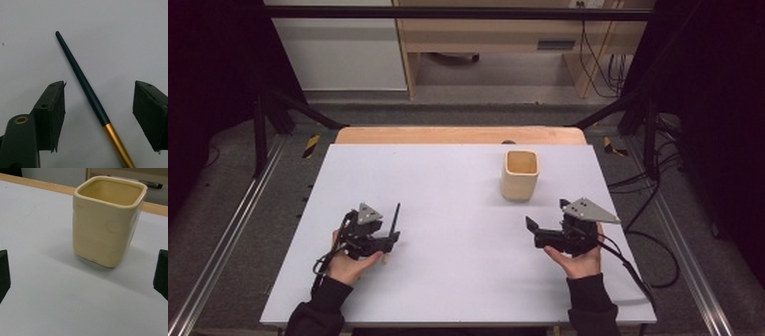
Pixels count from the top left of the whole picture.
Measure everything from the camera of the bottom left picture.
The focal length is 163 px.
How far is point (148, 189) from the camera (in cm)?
184.7
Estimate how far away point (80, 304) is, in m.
0.208
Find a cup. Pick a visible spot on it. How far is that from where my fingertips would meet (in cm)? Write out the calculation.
Where the fingertips would meet: at (79, 255), depth ~ 11.2 cm
Cup: at (108, 219), depth ~ 19.1 cm
Forward = object depth - fingertip depth = 19.1 - 11.2 = 7.9 cm
Right of the fingertips ~ 4.0 cm
Down from the fingertips ~ -3.8 cm
Straight-line distance = sqrt(forward**2 + right**2 + down**2) = sqrt(7.9**2 + 4.0**2 + (-3.8)**2) = 9.6 cm
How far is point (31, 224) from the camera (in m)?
0.345
